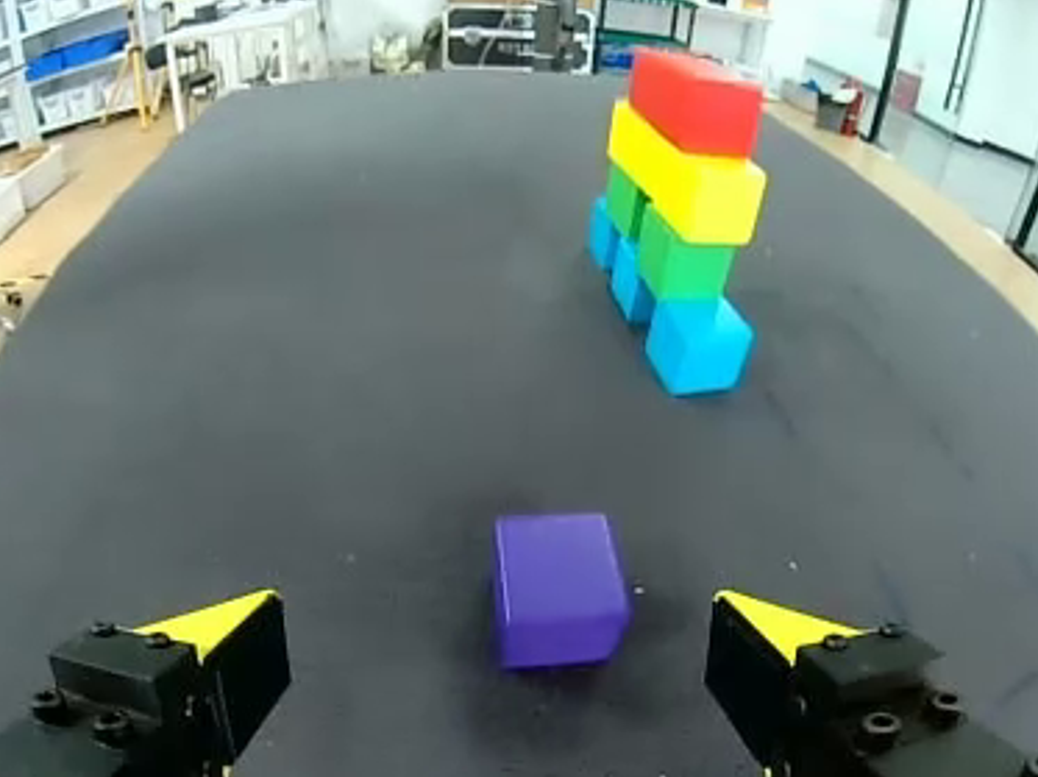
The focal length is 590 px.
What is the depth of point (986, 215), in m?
2.896
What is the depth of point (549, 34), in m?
2.297
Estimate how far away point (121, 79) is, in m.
3.085
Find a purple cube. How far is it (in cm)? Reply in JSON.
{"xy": [563, 589], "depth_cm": 13.4}
